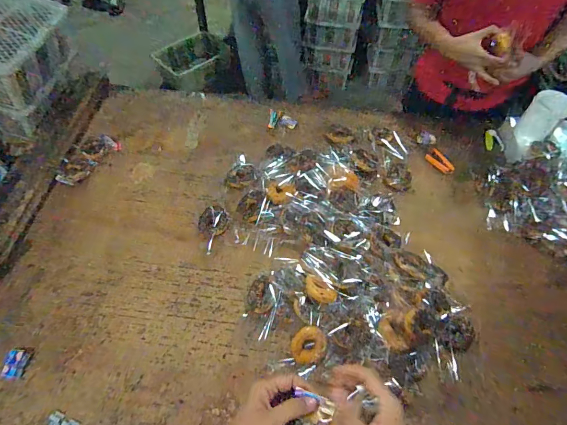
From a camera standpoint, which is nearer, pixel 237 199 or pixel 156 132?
pixel 237 199

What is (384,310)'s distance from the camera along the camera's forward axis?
0.84 m

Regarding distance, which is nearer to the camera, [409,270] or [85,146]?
[409,270]

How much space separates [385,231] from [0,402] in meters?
0.97

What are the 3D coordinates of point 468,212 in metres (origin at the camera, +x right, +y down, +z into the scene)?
(0.547, 0.000, 1.072)

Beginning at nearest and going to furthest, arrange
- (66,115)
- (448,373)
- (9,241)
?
(448,373)
(9,241)
(66,115)

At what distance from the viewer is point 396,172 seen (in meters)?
1.13

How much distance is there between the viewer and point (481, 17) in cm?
107.4

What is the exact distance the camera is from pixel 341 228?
965 millimetres

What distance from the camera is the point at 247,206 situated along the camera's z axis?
1.05m

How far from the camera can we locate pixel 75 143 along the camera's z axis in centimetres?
113.2

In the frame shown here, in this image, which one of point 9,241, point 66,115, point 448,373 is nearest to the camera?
point 448,373

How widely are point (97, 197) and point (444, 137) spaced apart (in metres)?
1.11

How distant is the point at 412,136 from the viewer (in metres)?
1.21

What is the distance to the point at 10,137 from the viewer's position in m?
1.04

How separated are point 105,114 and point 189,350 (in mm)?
824

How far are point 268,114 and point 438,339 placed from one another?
0.88 meters

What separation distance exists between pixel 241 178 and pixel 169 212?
0.768 ft

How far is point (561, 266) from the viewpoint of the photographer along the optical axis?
0.92m

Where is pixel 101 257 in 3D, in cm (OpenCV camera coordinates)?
(-48.6, 12.0, 97.4)

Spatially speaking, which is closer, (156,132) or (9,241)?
(9,241)

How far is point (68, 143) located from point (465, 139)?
1.26 metres

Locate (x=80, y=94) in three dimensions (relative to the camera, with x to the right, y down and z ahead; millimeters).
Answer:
(-638, -371, 1152)
